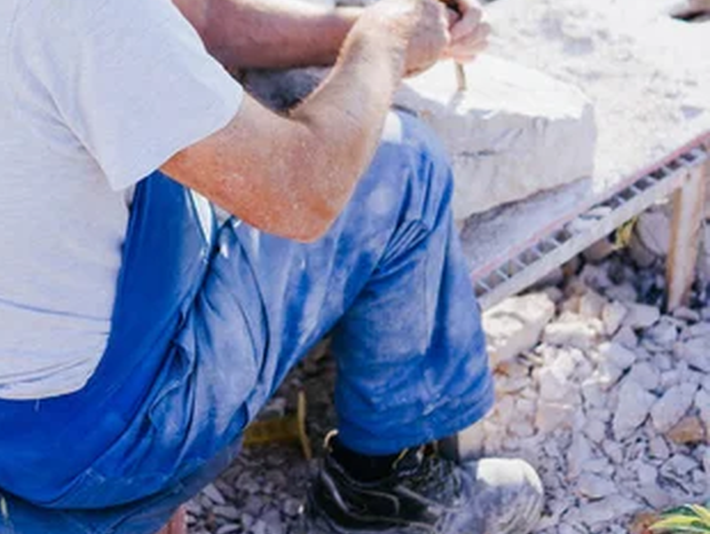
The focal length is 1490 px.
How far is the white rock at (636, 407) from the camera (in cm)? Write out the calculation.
Edge pixels: (641, 384), (615, 439)
Real size ≈ 14.0 cm
Size in pixels = √((641 − 615)² + (439 − 384)²) = 61 px
Distance from the camera = focal length × real size / size in pixels = 1490 × 14.0 / 61 = 342.0 cm
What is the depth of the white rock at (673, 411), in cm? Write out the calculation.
Edge pixels: (693, 383), (653, 429)
Real size ≈ 14.0 cm
Size in pixels = √((693 − 653)² + (429 − 383)²) = 61 px
Distance from the camera = focal length × real size / size in pixels = 1490 × 14.0 / 61 = 342.0 cm
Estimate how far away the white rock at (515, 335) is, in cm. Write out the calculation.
Edge pixels: (486, 343), (555, 306)
Real size ≈ 18.7 cm
Size in pixels = √((555 − 486)² + (343 − 306)²) = 78 px
Distance from the camera = focal length × real size / size in pixels = 1490 × 18.7 / 78 = 357.2 cm
